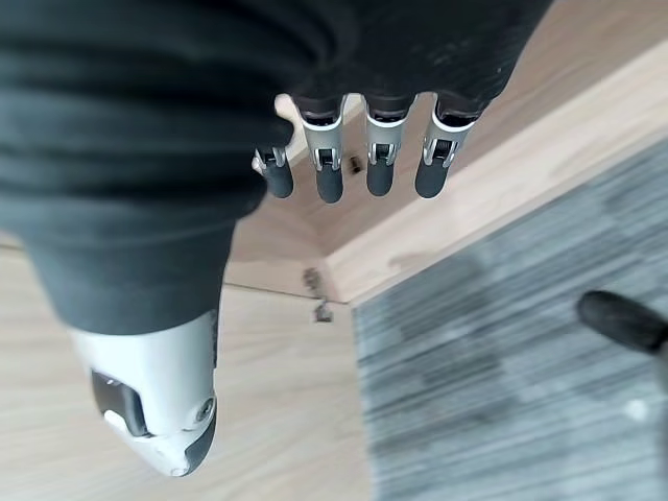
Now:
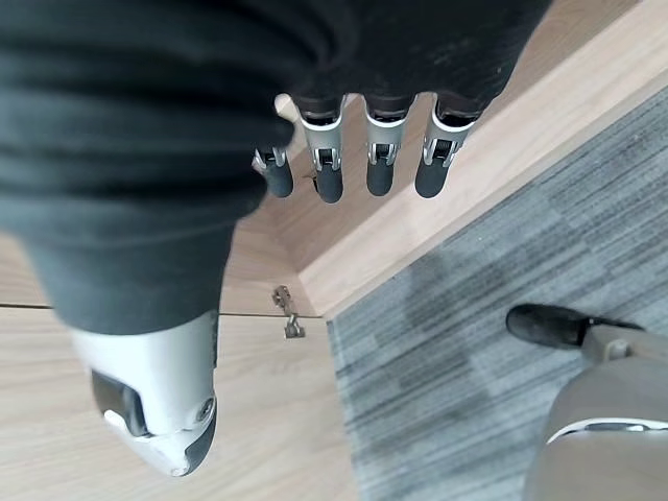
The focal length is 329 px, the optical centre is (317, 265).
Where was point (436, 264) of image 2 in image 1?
[474, 260]
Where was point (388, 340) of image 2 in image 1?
[415, 334]
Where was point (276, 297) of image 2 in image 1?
[307, 278]
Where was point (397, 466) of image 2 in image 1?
[412, 463]
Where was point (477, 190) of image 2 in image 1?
[530, 186]
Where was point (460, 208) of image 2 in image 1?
[510, 203]
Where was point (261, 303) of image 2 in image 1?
[290, 282]
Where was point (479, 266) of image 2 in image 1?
[520, 267]
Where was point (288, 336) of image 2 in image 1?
[316, 320]
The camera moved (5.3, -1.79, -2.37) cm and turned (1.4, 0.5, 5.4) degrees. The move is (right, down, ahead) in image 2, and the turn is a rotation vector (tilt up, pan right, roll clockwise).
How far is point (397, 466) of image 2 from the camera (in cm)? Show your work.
In image 1: (412, 463)
Lens distortion: small
Corrected for the turn = (412, 463) rotated by (-1.4, -0.5, -5.4) degrees = (429, 464)
Parallax in x = 429 - 397 = 32 px
Pixels from centre = 429 - 317 = 112 px
Depth = (focal length * move right - pixels from centre * move ahead) / parallax = (329 * 5.3 - 112 * (-2.37)) / 32 = (1743.7 - (-265.44)) / 32 = 2009.14 / 32 = 62.8 cm
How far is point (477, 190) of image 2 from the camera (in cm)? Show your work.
In image 1: (530, 186)
Lens distortion: small
Corrected for the turn = (530, 186) rotated by (-1.4, -0.5, -5.4) degrees = (517, 176)
Parallax in x = 517 - 477 = 40 px
Pixels from centre = 517 - 317 = 200 px
Depth = (focal length * move right - pixels from centre * move ahead) / parallax = (329 * 5.3 - 200 * (-2.37)) / 40 = (1743.7 - (-474)) / 40 = 2217.7 / 40 = 55.4 cm
